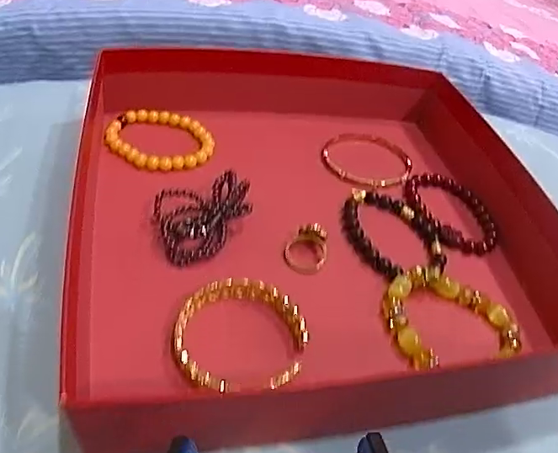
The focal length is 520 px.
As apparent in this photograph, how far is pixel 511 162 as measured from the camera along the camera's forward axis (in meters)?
0.289

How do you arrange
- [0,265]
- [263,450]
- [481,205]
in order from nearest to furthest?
[263,450]
[0,265]
[481,205]

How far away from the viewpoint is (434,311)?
0.247 m

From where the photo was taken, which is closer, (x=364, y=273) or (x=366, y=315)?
(x=366, y=315)

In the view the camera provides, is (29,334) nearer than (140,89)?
Yes

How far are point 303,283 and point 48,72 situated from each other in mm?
296

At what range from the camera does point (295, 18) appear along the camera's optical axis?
421mm

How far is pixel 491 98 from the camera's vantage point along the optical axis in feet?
1.501

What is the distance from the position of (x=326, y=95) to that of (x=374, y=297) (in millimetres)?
168

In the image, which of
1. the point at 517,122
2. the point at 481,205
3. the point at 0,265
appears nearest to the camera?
the point at 0,265

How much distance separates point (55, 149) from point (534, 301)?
0.295m

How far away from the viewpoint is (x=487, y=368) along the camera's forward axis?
0.173 m

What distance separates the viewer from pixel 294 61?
13.14 inches

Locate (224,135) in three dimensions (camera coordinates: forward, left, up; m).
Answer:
(0.328, 0.035, 0.059)

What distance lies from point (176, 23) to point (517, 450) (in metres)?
0.381

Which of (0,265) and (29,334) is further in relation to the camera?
(0,265)

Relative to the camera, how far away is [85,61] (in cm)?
39.5

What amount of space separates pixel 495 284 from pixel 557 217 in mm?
52

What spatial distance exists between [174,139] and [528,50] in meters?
0.449

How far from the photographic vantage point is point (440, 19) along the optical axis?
20.51 inches

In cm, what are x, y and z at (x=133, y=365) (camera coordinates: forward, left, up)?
(19.8, 5.9, -5.5)

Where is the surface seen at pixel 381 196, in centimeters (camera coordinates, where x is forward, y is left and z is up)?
(30.1, -6.0, 1.8)

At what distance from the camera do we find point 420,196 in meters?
0.318
